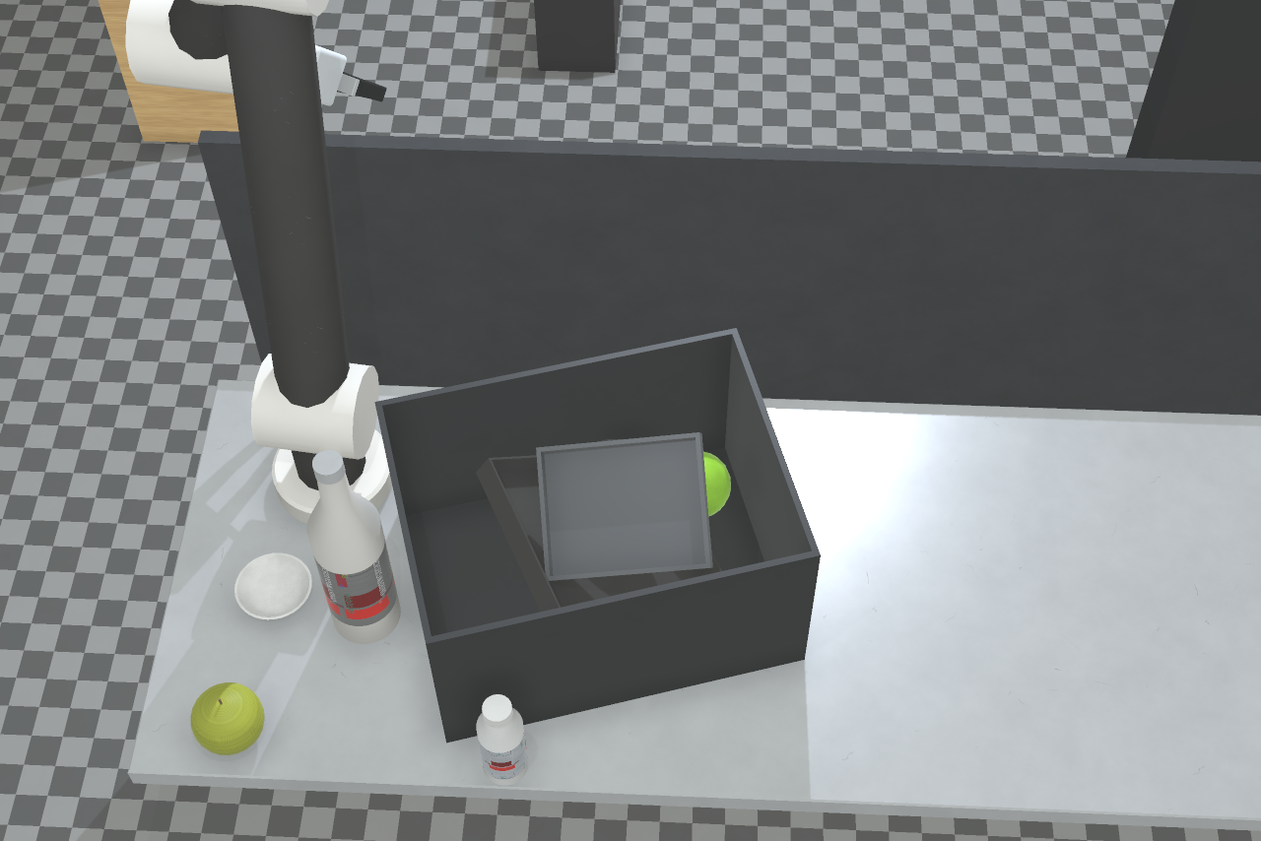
<question>what's the real distance the tray seen at 624,507 to the bowl seen at 273,586
(Unit: metres) A rough figure will do. Just the number.</question>
<answer>0.4</answer>
<question>Along the viewing direction, how far away is the bottle seen at 352,556 (metres)? A rough figure will do. Just the number.</question>
<answer>1.8</answer>
<question>How far apart, point to point, are pixel 128,23 and the bottle seen at 352,556 (metres)? A rough figure will do. Just the number.</question>
<answer>0.6</answer>
